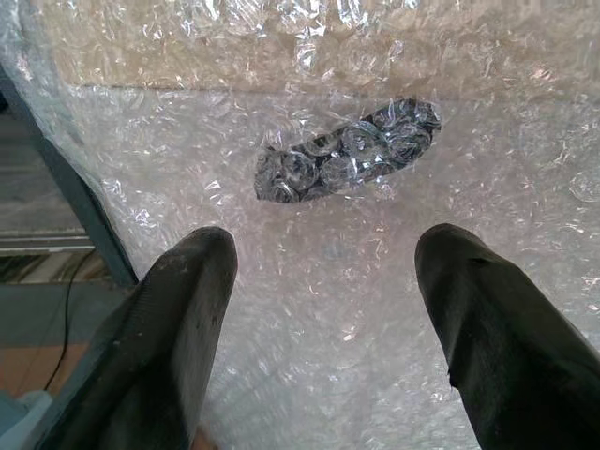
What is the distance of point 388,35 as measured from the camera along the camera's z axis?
0.087 m

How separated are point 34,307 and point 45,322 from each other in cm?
5.8

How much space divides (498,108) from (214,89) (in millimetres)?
73

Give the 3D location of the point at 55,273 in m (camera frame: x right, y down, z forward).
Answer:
(-0.619, 0.124, 0.932)

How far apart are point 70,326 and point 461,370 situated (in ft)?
3.182

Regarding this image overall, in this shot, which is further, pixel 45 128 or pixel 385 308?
pixel 385 308

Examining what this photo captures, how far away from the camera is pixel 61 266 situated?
37.11 inches

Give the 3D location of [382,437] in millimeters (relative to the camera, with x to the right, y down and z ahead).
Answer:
(36, 103, 182)

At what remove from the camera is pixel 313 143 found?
100 millimetres

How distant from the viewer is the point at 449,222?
115 millimetres

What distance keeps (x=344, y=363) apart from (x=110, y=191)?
109mm

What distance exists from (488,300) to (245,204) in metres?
0.072

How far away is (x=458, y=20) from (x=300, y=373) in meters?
0.140

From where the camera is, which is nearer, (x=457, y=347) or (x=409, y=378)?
(x=457, y=347)

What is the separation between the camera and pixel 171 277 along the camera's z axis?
3.11 inches

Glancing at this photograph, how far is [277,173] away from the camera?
10.6 cm

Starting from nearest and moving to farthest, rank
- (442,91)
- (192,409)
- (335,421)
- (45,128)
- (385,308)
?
(192,409)
(442,91)
(45,128)
(385,308)
(335,421)

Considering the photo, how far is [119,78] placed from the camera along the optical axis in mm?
100

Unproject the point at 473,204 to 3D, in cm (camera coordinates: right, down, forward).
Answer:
(4.9, -0.5, 11.2)

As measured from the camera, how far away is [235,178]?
11.0 centimetres

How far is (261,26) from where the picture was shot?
89 mm

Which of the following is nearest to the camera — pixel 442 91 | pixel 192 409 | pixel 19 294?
pixel 192 409

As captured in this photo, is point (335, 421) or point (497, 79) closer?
point (497, 79)
